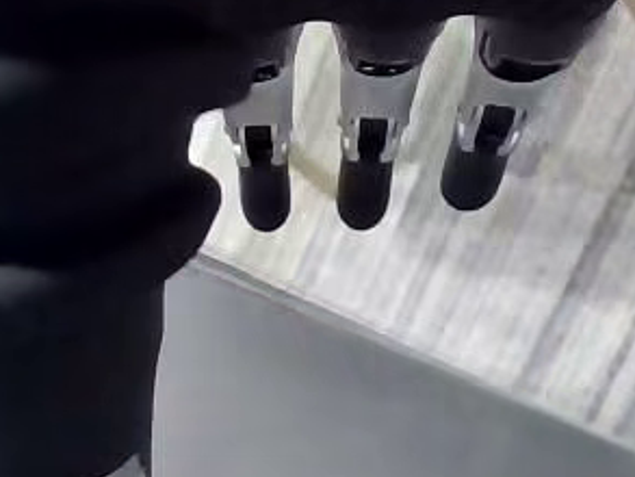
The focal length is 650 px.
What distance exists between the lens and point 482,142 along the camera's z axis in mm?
158

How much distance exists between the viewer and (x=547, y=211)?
0.58 metres

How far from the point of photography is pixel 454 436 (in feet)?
0.57

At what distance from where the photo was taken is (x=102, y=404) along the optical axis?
5.5 cm

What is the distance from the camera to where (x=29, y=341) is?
0.05m

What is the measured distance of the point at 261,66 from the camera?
0.339ft

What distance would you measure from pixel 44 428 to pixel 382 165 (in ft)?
0.44

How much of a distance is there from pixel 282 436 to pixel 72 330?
9.6cm

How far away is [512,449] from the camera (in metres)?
0.19

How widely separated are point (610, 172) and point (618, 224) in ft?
0.15

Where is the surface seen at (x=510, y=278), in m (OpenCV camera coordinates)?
(0.168, 0.036, 0.584)

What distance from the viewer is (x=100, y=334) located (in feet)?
0.17

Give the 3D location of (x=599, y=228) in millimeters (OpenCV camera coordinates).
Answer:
(223, -5, 543)

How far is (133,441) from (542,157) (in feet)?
1.96

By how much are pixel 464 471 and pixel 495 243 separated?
0.45 meters

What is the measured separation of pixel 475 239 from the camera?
62.7 cm

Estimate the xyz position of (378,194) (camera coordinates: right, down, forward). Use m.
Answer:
(0.016, -0.011, 0.180)

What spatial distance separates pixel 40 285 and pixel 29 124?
1.1 cm
